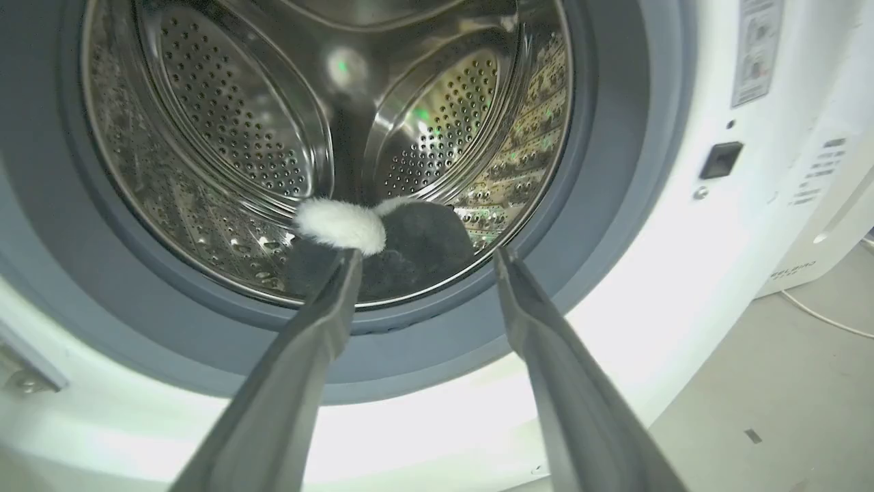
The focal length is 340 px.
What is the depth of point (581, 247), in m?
0.227
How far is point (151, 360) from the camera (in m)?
0.186
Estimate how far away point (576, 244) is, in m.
0.231
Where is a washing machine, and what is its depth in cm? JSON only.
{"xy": [614, 125], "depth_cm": 18.9}
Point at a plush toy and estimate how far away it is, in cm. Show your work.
Location: (407, 234)
Edge pixels: (292, 250), (473, 247)
Apparent size = √((473 − 292)² + (250 − 247)²) = 181 px
Physical size ≈ 18.3 cm
Depth = focal length × physical size / apparent size = 340 × 18.3 / 181 = 34.4 cm
